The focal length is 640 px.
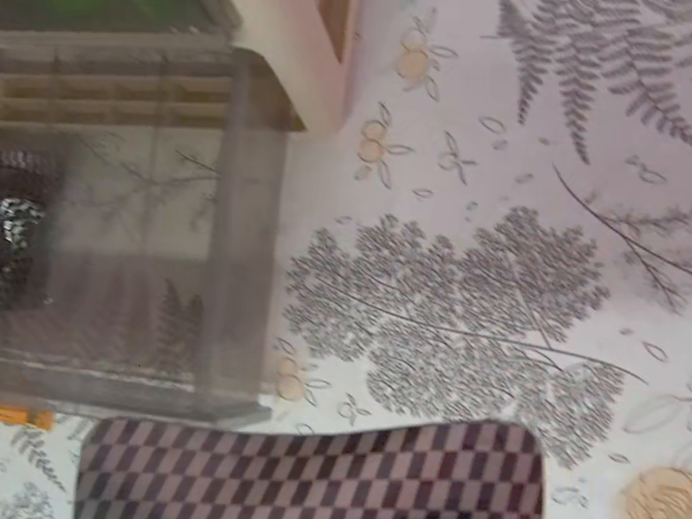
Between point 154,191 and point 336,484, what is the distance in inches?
8.50

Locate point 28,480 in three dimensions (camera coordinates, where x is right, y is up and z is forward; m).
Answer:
(-0.144, -0.093, 0.271)

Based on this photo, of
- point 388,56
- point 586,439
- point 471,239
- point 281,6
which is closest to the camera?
point 281,6

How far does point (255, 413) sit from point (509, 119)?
0.15m

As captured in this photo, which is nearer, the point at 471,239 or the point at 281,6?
the point at 281,6

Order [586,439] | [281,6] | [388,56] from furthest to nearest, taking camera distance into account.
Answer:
[388,56] → [586,439] → [281,6]

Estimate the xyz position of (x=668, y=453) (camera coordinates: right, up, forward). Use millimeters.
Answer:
(111, -64, 227)

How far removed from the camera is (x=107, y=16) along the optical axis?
0.19m

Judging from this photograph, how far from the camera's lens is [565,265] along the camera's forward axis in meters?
0.25

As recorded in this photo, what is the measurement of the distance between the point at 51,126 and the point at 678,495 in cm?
29.5

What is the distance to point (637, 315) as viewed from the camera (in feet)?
0.78

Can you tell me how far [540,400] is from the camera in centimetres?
23.8

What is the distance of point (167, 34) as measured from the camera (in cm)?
19.7

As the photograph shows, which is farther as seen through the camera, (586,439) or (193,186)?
(193,186)

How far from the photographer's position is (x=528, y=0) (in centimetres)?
27.1

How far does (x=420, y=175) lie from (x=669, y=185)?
8.9 centimetres

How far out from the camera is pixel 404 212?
26.3 centimetres

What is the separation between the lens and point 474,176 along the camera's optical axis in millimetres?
261

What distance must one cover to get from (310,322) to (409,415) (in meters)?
0.05

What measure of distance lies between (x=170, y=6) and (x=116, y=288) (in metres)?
0.14

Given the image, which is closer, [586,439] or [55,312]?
[586,439]

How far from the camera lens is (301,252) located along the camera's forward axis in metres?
0.27

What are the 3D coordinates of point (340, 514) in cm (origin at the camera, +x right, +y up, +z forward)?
(-0.1, -3.7, 9.6)
